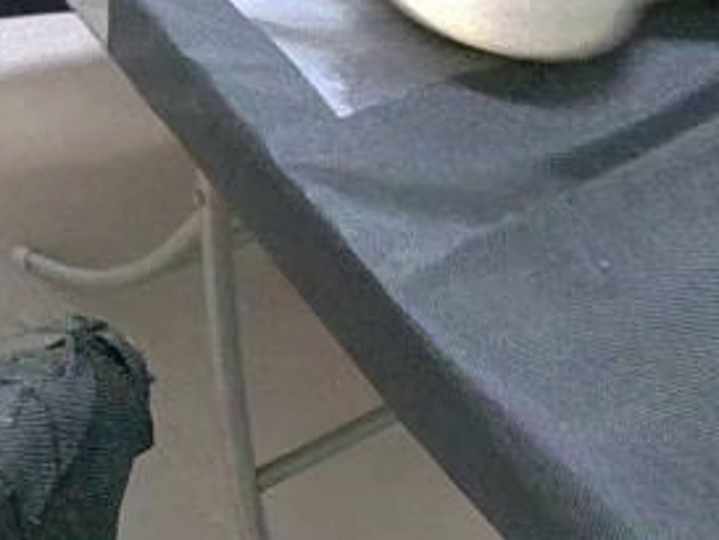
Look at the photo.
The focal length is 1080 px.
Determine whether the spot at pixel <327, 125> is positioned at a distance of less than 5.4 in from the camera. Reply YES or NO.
NO
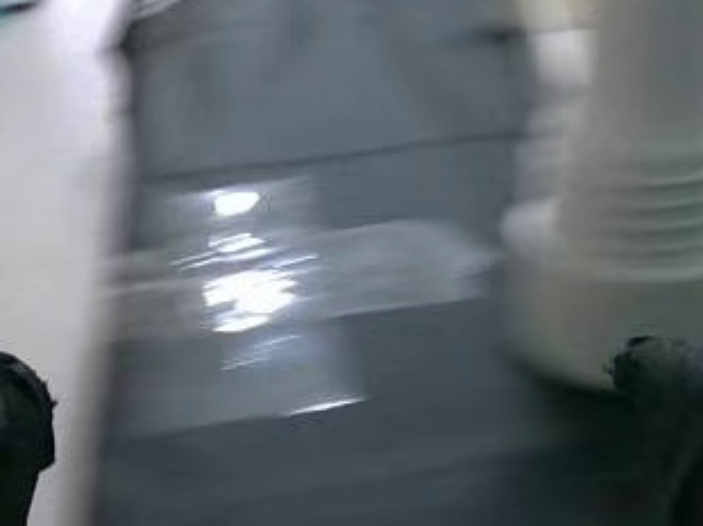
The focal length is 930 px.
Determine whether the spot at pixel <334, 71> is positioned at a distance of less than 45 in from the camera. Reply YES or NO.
YES
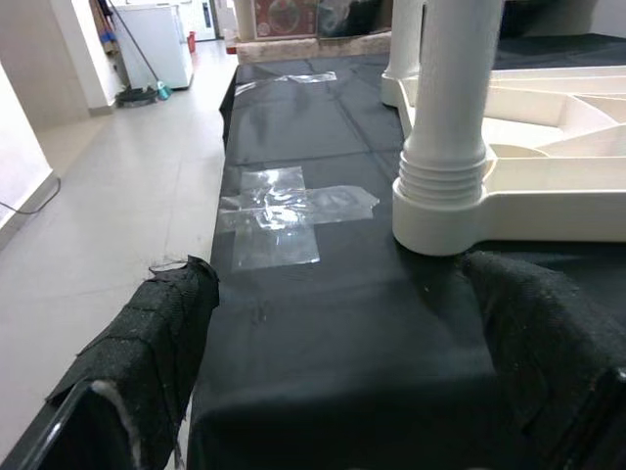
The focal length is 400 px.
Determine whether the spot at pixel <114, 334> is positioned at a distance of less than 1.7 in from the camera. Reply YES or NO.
NO
